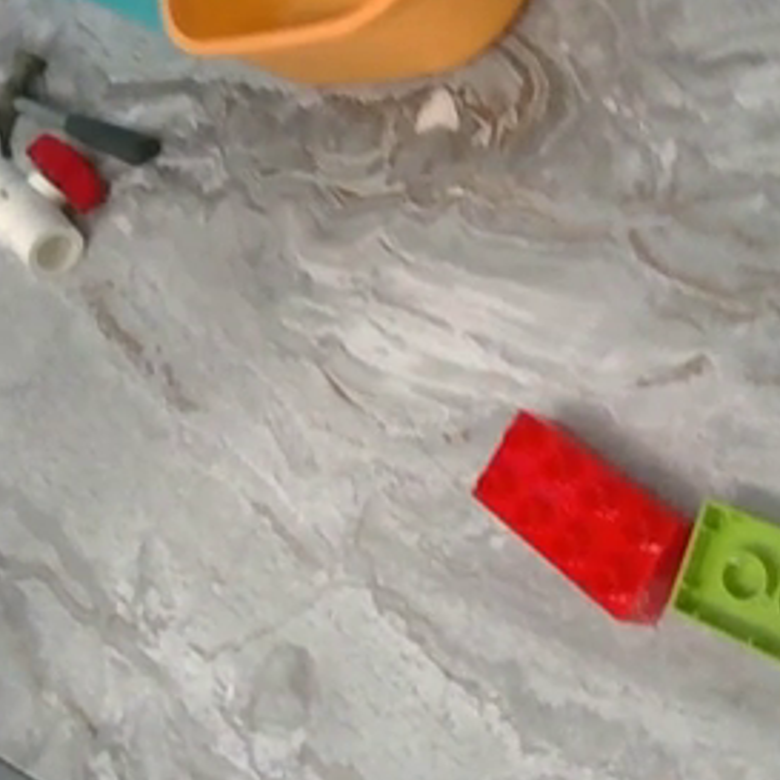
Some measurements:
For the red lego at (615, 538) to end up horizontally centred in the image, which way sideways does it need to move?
left
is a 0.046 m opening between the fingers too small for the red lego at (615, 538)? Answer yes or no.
no
